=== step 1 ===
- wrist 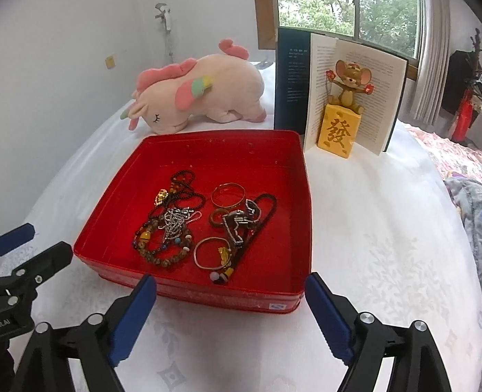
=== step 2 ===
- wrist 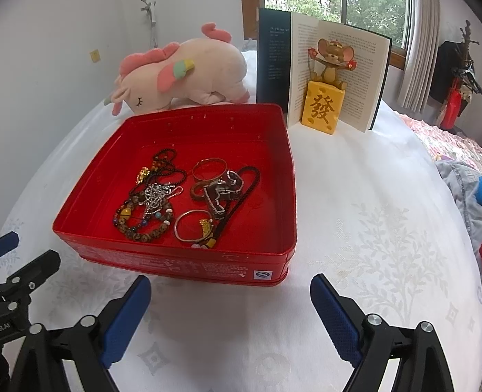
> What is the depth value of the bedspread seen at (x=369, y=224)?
22.2 centimetres.
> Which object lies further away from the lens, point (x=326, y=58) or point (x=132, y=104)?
Point (x=132, y=104).
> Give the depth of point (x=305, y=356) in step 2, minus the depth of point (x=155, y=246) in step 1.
-11.5 centimetres.
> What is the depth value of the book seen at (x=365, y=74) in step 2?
28.3 centimetres.
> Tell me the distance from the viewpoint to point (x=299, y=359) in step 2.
13.6 centimetres.
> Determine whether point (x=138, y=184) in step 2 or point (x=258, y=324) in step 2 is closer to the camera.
Point (x=258, y=324) in step 2.
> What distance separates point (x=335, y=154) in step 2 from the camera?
31.2 centimetres.
